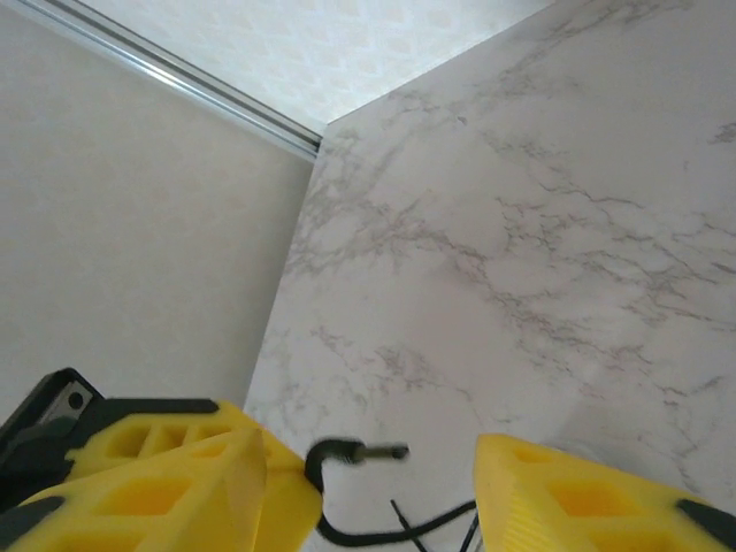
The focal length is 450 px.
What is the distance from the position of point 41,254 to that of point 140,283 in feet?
0.406

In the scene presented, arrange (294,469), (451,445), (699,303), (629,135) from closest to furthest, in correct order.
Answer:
(294,469), (699,303), (629,135), (451,445)

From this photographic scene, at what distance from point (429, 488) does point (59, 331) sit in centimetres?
52.6

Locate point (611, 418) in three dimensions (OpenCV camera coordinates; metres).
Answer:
(0.140, 0.079, 0.257)

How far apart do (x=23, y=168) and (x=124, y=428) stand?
1.985 feet

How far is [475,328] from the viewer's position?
358mm

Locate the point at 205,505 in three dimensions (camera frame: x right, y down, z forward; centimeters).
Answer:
(-2.3, 3.2, 6.4)

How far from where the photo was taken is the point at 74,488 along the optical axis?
67 millimetres

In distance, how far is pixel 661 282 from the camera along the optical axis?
0.846 feet

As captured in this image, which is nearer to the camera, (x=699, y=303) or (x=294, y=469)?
(x=294, y=469)

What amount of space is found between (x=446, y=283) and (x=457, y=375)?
0.274ft

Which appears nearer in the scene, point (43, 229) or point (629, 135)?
point (629, 135)

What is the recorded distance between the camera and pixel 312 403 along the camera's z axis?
51.7 centimetres

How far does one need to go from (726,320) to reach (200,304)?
64.8 cm

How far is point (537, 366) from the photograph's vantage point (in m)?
0.305

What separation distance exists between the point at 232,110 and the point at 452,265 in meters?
0.497

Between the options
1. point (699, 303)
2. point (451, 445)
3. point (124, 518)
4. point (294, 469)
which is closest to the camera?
point (124, 518)

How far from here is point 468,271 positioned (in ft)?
1.254

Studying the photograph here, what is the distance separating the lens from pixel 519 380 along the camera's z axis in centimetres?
31.3

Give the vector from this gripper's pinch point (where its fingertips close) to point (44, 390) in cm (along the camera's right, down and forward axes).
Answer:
(-11.2, 0.2, 6.2)

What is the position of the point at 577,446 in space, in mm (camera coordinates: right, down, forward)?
(125, 100, 268)

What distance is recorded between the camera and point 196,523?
6.1 centimetres

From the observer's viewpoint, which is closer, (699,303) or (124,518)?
(124,518)

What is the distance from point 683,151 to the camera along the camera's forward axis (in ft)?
0.884

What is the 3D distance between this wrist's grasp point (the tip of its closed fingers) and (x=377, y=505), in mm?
332

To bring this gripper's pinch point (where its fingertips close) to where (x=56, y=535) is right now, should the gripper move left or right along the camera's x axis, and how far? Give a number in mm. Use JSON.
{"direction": "left", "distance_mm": 40}

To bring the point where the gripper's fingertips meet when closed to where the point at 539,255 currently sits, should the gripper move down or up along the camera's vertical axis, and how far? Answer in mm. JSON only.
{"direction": "up", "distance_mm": 54}
